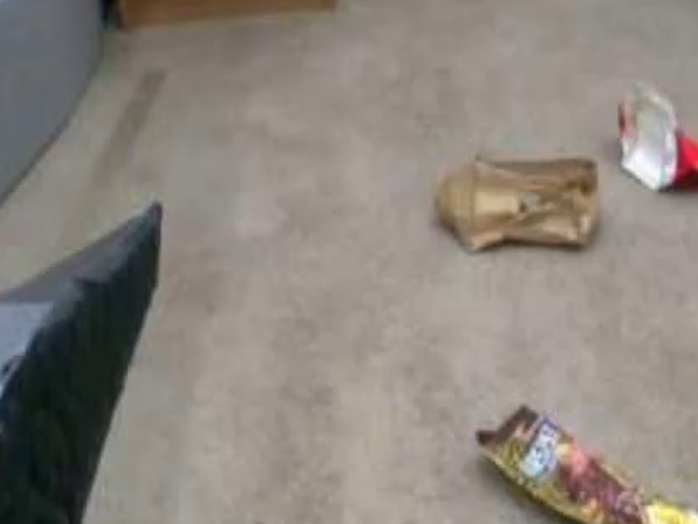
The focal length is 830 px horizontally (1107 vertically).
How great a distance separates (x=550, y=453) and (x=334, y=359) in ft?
0.743

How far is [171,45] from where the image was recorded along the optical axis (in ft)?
4.930

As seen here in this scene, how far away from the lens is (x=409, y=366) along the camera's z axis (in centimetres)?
77.5

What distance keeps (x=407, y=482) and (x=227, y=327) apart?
26.1 centimetres

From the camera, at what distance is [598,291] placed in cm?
83.0

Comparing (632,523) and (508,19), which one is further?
(508,19)

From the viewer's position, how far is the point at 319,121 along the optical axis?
1198 mm

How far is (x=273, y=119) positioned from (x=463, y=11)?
18.43 inches

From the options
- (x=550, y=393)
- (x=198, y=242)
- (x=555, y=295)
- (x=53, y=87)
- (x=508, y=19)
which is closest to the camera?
(x=550, y=393)

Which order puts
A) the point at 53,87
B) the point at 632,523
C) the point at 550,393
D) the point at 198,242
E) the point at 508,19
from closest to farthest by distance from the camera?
1. the point at 632,523
2. the point at 550,393
3. the point at 198,242
4. the point at 53,87
5. the point at 508,19

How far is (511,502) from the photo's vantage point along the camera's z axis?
64.1 centimetres

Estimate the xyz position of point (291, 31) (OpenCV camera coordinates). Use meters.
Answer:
(-0.099, -0.307, 1.496)

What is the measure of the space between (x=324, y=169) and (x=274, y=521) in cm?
49.7

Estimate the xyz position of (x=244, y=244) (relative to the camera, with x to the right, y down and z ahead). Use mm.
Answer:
(-118, -15, 967)

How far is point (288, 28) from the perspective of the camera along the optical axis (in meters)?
1.513

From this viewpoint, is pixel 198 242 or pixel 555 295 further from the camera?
pixel 198 242

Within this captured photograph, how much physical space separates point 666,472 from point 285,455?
312 millimetres

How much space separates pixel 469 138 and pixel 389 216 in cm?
19.5

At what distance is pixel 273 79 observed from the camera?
1337 millimetres

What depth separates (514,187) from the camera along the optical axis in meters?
0.911

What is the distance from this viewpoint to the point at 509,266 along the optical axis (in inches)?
34.81

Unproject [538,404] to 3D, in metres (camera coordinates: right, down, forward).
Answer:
(0.167, 0.094, 0.720)

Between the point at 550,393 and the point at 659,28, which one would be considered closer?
the point at 550,393
